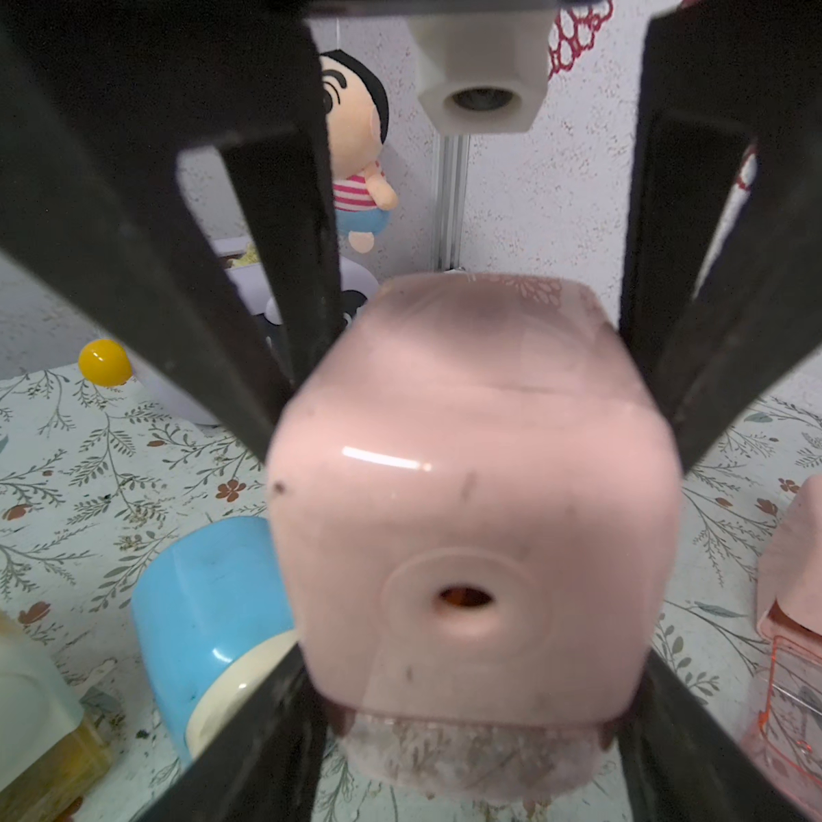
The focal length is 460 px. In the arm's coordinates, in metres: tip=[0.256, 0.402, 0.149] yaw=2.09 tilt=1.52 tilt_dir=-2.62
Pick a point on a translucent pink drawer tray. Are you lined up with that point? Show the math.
Translucent pink drawer tray: pixel (388, 749)
Where the gripper would land if it went straight down: (474, 665)
Offset right in the picture ≈ -0.014 m
Offset up in the picture ≈ -0.018 m
Picture right, in the arm's axes = (cos(yaw), sin(yaw)) = (cos(2.09), sin(2.09)) = (-0.496, 0.868)
Picture up, in the arm's axes = (-sin(yaw), cos(yaw)) = (-0.868, -0.496)
Move = offset right · picture right + offset up · picture up = -0.014 · (-0.496, 0.868) + (-0.018) · (-0.868, -0.496) = (0.023, -0.003) m
New position = tip + move = (0.256, 0.402) + (0.023, -0.003) = (0.279, 0.399) m
Length of the move = √(0.023² + (-0.003)²) = 0.023 m
Lined up (within 0.02 m)? 0.023 ≥ 0.02, so no
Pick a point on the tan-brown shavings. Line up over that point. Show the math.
Tan-brown shavings: pixel (482, 762)
Where the gripper would land if it went straight down: (474, 665)
Offset right in the picture ≈ 0.001 m
Offset up in the picture ≈ -0.018 m
Picture right, in the arm's axes = (cos(yaw), sin(yaw)) = (cos(2.09), sin(2.09)) = (-0.496, 0.868)
Picture up, in the arm's axes = (-sin(yaw), cos(yaw)) = (-0.868, -0.496)
Move = offset right · picture right + offset up · picture up = 0.001 · (-0.496, 0.868) + (-0.018) · (-0.868, -0.496) = (0.015, 0.010) m
New position = tip + move = (0.256, 0.402) + (0.015, 0.010) = (0.271, 0.412) m
Length of the move = √(0.015² + 0.010²) = 0.018 m
Lined up before the move (within 0.02 m)? 0.018 < 0.02, so yes
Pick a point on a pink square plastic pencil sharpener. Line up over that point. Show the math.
Pink square plastic pencil sharpener: pixel (473, 497)
Where the gripper would land if it went straight down: (474, 665)
Offset right in the picture ≈ -0.003 m
Offset up in the picture ≈ -0.019 m (measured parallel to the ground, though from here the point appears above the landing spot)
Picture right, in the arm's axes = (cos(yaw), sin(yaw)) = (cos(2.09), sin(2.09)) = (-0.496, 0.868)
Picture up, in the arm's axes = (-sin(yaw), cos(yaw)) = (-0.868, -0.496)
Move = offset right · picture right + offset up · picture up = -0.003 · (-0.496, 0.868) + (-0.019) · (-0.868, -0.496) = (0.018, 0.007) m
New position = tip + move = (0.256, 0.402) + (0.018, 0.007) = (0.274, 0.409) m
Length of the move = √(0.018² + 0.007²) = 0.019 m
Lined up before the move (within 0.02 m)? 0.019 < 0.02, so yes
